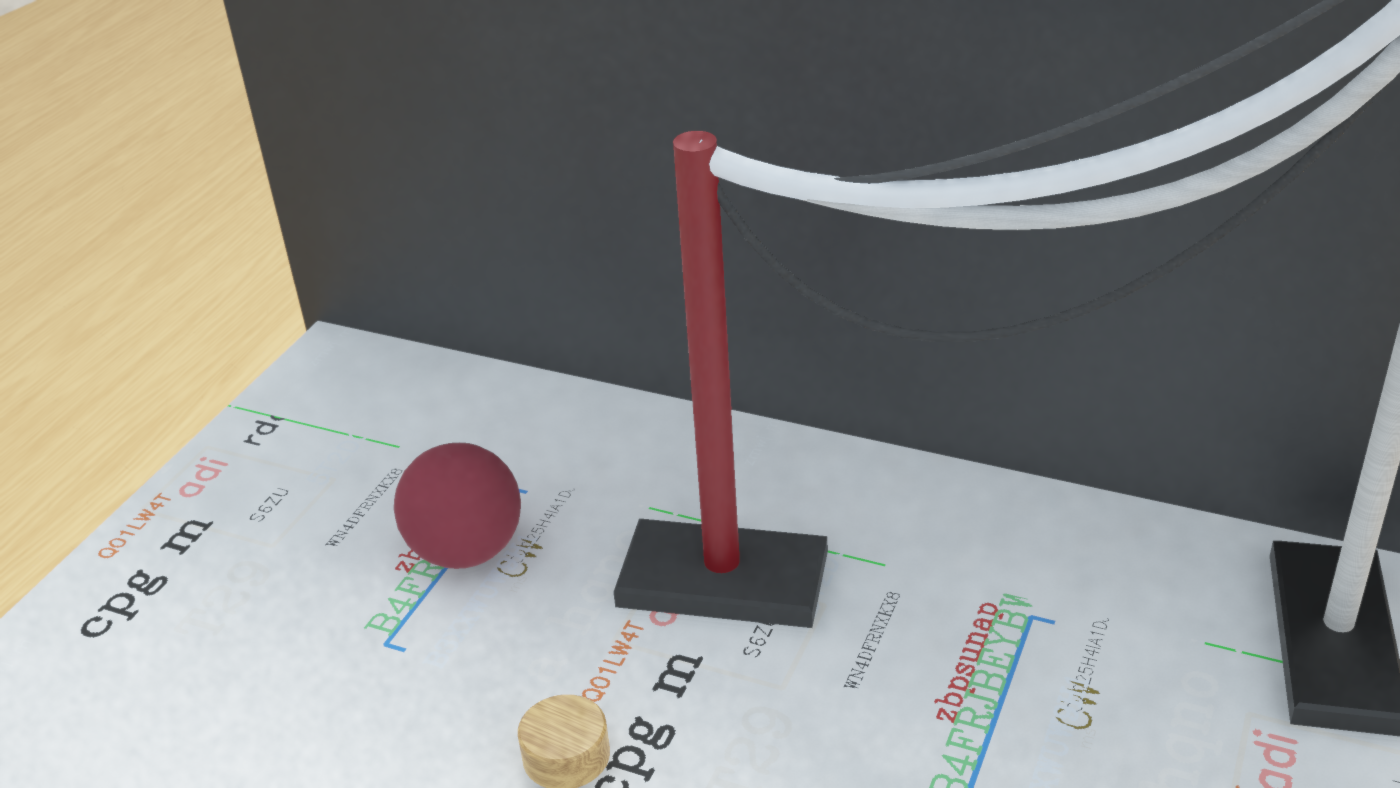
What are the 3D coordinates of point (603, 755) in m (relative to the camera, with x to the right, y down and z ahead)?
(-0.044, 0.166, 0.716)

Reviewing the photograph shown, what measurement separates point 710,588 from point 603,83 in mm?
274

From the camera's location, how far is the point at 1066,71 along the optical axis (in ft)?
2.383

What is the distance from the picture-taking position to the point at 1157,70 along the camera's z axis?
709 millimetres

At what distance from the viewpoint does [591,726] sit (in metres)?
0.715

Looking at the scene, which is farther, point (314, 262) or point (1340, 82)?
point (314, 262)

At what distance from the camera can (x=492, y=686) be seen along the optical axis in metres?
0.767

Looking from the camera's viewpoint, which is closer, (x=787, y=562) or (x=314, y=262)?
(x=787, y=562)

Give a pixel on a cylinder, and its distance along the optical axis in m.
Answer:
[564, 741], 0.709 m

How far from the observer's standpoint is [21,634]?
815 mm

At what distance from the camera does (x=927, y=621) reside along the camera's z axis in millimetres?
786

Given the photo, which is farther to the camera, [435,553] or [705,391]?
[435,553]

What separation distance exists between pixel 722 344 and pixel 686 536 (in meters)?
0.146

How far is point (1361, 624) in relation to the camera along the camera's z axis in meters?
0.748

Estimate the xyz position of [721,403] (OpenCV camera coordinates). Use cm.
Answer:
(1.0, 0.4, 73.7)

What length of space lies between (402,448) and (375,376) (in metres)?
0.079

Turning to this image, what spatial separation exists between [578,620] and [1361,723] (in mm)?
376

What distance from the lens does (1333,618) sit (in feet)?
2.435
